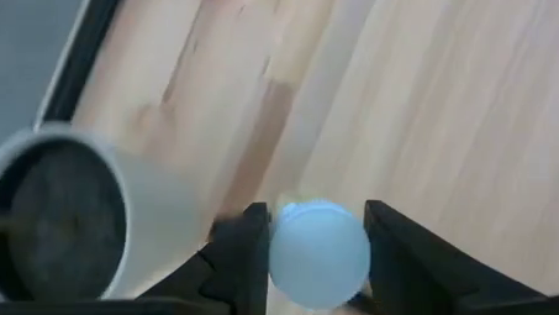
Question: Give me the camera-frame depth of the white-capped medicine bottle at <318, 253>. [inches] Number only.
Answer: 3.8

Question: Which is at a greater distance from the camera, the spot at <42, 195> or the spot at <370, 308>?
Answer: spot at <370, 308>

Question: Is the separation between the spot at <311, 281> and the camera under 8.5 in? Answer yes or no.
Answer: Yes.

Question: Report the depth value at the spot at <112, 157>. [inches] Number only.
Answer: 10.2

